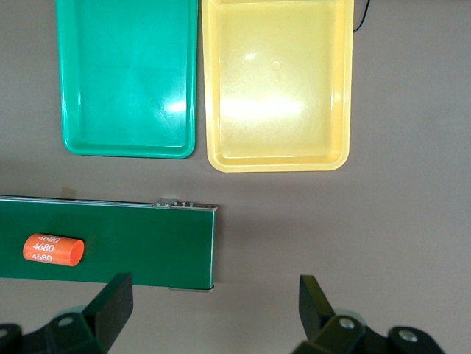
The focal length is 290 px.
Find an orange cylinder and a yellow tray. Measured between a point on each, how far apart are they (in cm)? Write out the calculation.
Orange cylinder: at (48, 248), depth ≈ 49.6 cm
Yellow tray: at (278, 54), depth ≈ 53.2 cm
Difference in the image plane ≈ 54.2 cm
Depth difference = 53.2 − 49.6 = 3.6 cm
Straight-line distance = √(difference in the image plane² + depth difference²) = √(54.2² + 3.6²) = 54.3 cm
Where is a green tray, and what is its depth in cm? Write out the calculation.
Pixel: (159, 243)
Edges: (104, 281), (108, 202)
Size in pixels = √((108 − 104)² + (281 − 202)²) = 79 px
Actual size ≈ 15.1 cm
Distance = focal length × actual size / size in pixels = 290 × 15.1 / 79 = 55.4 cm
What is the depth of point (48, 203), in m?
0.512
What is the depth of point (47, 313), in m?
0.613
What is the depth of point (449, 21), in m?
0.518
